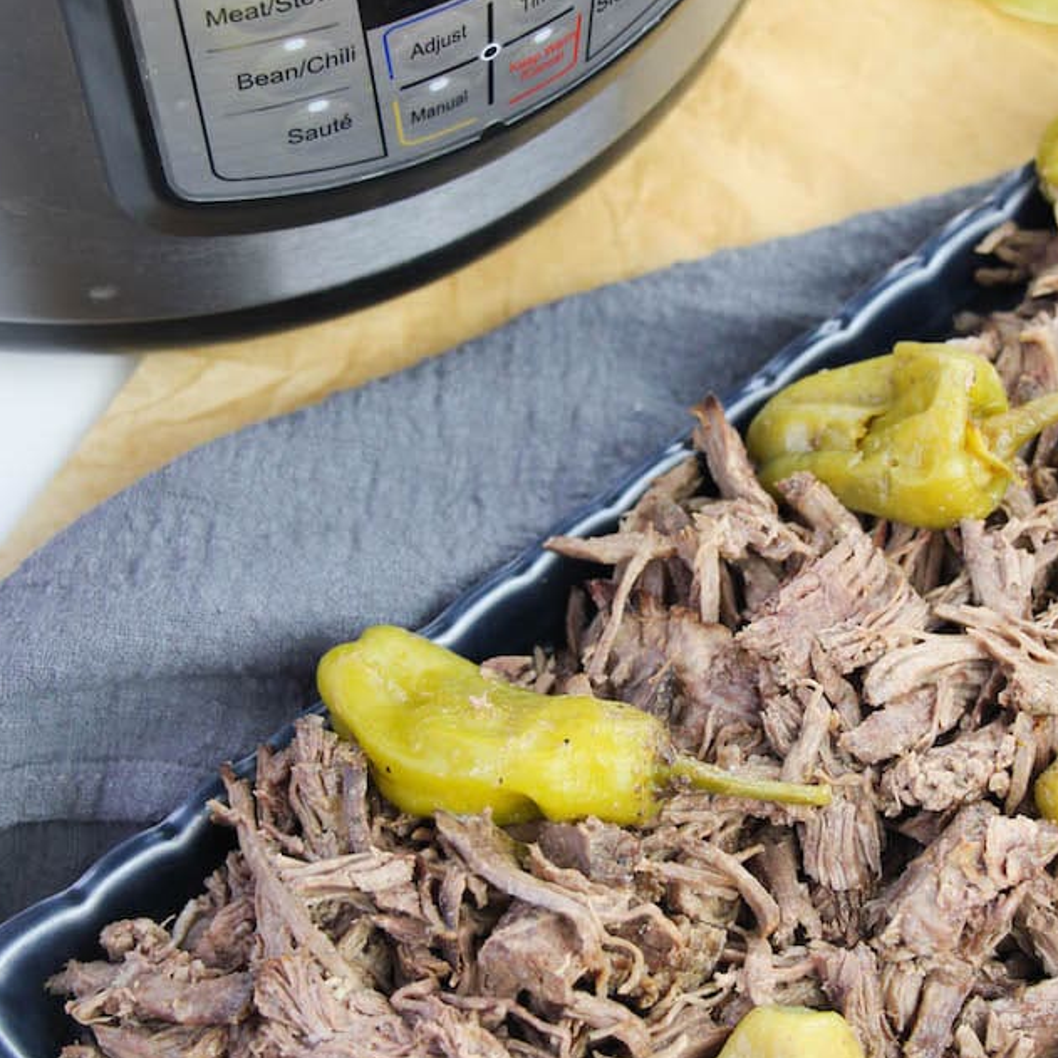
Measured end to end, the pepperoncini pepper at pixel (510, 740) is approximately 82 mm.
